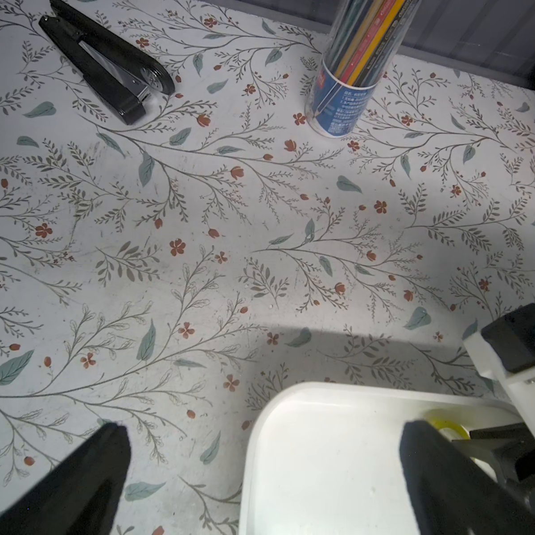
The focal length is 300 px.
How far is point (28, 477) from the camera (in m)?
0.239
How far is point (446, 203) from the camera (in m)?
0.369
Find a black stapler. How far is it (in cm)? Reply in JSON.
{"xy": [117, 69], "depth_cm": 32.9}
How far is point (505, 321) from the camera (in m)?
0.189
